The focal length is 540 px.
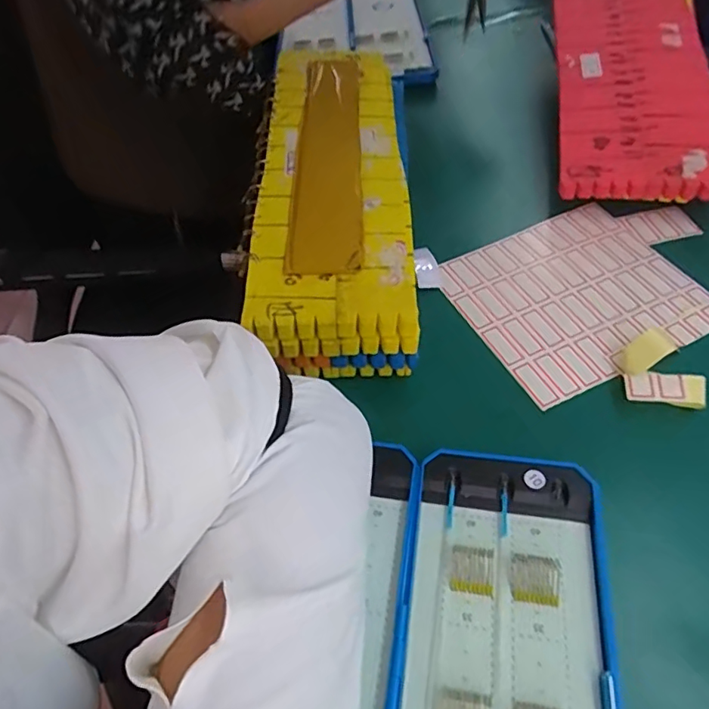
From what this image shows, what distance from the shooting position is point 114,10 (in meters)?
0.385

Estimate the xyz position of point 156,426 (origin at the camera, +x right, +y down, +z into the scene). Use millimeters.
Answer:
(-67, 25, 183)

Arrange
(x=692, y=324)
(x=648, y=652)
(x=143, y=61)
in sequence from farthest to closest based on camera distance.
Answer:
(x=143, y=61) > (x=692, y=324) > (x=648, y=652)

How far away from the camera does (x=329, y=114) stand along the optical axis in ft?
1.407

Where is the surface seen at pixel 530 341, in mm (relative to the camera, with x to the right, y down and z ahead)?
(112, -8, 341)

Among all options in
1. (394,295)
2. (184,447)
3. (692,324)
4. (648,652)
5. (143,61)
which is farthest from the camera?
(143,61)

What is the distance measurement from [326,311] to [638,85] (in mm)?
345

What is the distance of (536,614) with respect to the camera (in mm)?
239

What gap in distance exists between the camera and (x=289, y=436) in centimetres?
21.4

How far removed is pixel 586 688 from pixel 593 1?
57.0 centimetres

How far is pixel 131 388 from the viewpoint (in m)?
0.188

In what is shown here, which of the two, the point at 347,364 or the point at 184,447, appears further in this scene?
the point at 347,364

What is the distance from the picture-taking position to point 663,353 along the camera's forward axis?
30.4 cm

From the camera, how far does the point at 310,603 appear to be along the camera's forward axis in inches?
7.69

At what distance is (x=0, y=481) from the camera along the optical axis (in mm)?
149

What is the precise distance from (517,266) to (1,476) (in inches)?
13.03

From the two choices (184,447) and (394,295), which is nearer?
(184,447)

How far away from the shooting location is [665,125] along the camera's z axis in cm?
40.7

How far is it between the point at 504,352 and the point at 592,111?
0.231m

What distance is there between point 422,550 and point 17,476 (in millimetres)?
177

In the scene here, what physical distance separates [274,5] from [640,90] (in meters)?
0.300

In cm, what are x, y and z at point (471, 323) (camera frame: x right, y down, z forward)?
(7.7, -2.1, 35.3)

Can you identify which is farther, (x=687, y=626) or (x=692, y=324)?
(x=692, y=324)
